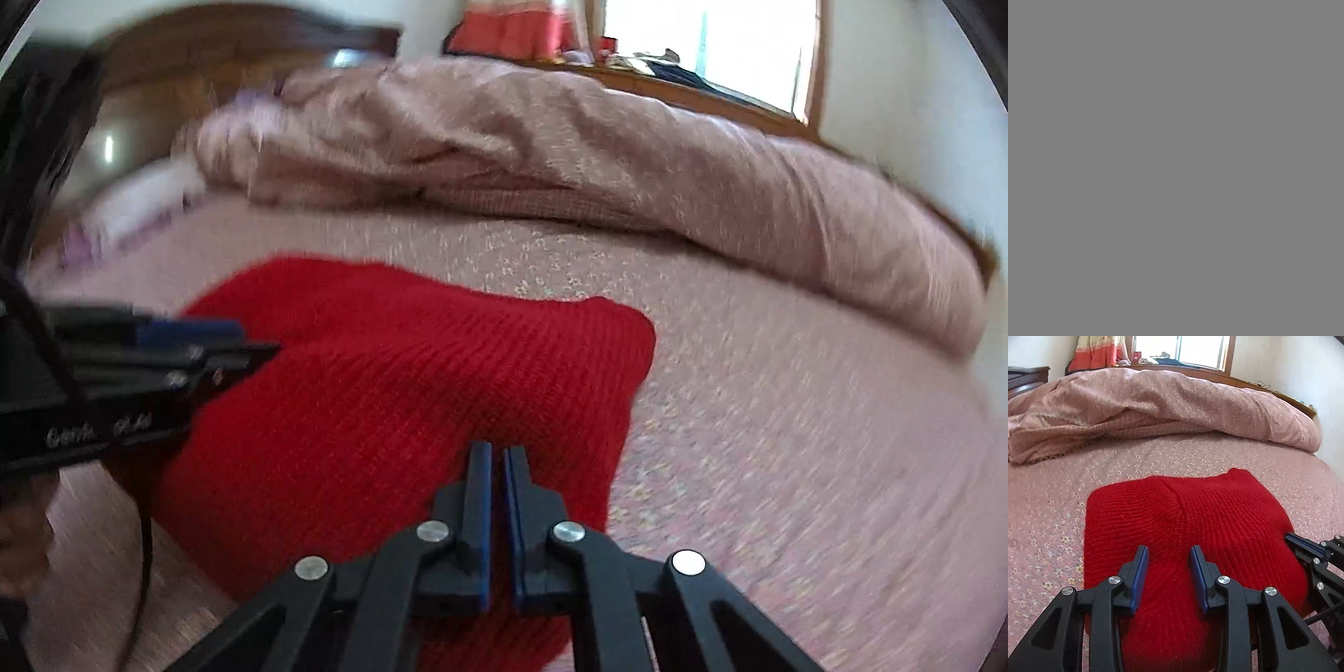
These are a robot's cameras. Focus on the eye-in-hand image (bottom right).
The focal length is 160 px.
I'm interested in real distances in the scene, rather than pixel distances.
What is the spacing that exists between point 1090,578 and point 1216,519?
115 millimetres

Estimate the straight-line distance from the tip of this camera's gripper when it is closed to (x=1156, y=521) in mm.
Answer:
28

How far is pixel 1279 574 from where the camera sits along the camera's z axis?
0.099 metres

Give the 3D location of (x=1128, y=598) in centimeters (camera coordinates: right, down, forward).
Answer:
(-2.3, 4.7, 6.6)

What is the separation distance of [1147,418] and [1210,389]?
0.613ft

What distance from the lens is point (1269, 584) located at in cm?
9.5

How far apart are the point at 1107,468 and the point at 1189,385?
291 millimetres

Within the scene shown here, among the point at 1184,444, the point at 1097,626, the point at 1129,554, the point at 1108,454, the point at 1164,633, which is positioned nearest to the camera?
the point at 1097,626

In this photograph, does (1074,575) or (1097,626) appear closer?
(1097,626)

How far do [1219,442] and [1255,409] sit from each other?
7.14 inches

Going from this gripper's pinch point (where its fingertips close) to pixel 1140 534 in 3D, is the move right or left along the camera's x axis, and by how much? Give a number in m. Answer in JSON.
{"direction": "left", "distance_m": 0.023}

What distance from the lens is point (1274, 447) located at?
1.542ft

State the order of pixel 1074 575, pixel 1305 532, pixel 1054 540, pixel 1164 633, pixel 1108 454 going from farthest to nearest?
pixel 1108 454, pixel 1305 532, pixel 1054 540, pixel 1074 575, pixel 1164 633

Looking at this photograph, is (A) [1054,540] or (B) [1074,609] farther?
(A) [1054,540]

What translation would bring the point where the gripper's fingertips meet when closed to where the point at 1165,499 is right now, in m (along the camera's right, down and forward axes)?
(-0.004, -0.044, 0.020)

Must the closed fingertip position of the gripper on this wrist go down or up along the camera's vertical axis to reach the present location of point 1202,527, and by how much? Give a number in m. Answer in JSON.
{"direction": "up", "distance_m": 0.020}

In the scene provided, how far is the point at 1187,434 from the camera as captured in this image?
1.365 ft

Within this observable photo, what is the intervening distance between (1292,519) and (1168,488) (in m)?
0.245

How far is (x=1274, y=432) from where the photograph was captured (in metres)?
0.448

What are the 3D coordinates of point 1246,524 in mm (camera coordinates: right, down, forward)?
(64, 18, 135)

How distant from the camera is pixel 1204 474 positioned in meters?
0.303

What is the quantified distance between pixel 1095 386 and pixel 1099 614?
18.88 inches

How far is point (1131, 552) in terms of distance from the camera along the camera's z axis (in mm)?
112

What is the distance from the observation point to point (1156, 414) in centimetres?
32.7

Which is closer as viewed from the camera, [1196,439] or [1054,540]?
[1054,540]

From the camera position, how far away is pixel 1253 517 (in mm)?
141

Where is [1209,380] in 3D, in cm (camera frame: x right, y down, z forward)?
(45.3, -163.4, 159.6)
